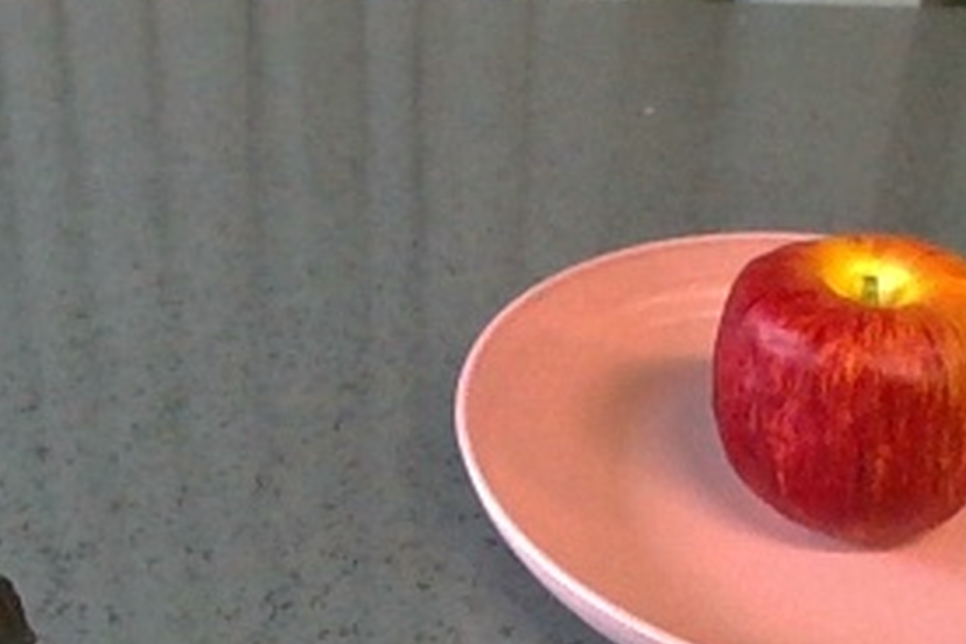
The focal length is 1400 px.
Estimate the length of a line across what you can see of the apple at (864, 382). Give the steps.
Actual size: about 7.4 cm
Edges: (864, 236), (864, 547)
Size in pixels = 547 - 236 = 311 px
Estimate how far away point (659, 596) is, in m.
0.32
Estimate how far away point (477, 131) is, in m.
0.57
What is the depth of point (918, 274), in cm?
32.3
